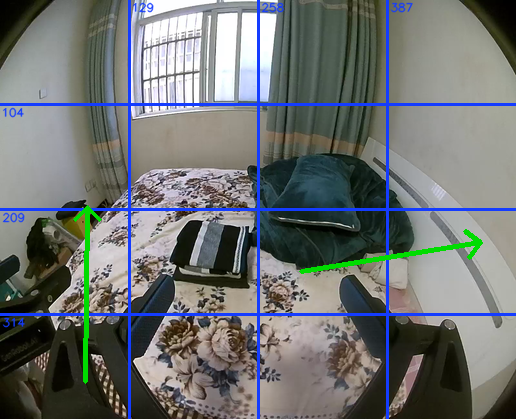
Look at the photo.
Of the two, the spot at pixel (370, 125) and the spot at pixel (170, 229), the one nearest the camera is the spot at pixel (170, 229).
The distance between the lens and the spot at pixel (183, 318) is 62.0 centimeters.
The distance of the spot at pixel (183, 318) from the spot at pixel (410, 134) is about 148.6 centimeters.
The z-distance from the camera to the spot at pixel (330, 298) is 73.0 centimeters.
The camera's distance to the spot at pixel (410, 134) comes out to 84.0 centimeters.
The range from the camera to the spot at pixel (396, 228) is 77.4 centimeters.
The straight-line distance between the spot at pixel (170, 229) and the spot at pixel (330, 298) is 83.4 centimeters.
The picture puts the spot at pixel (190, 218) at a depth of 105.9 centimeters.
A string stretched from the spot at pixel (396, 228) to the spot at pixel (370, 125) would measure 102.3 centimeters.
